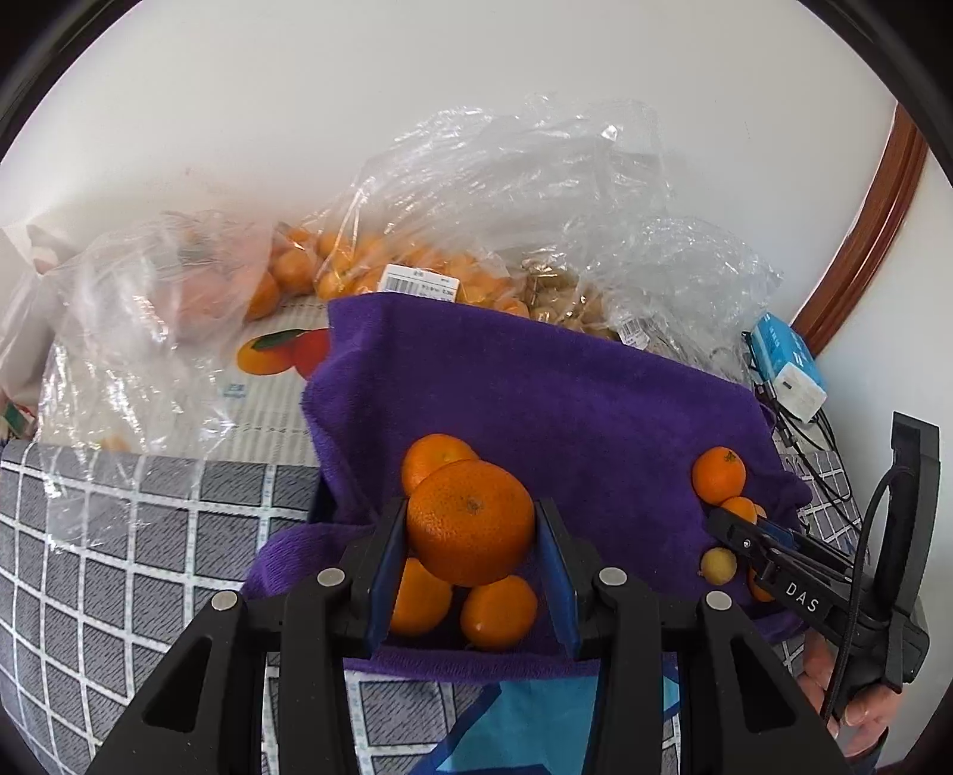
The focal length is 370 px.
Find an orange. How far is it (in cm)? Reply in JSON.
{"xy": [471, 526], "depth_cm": 10.0}
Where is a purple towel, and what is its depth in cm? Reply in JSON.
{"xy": [600, 426], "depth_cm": 23.8}
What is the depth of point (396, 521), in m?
0.10
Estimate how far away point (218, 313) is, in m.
0.17
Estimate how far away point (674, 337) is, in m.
0.28
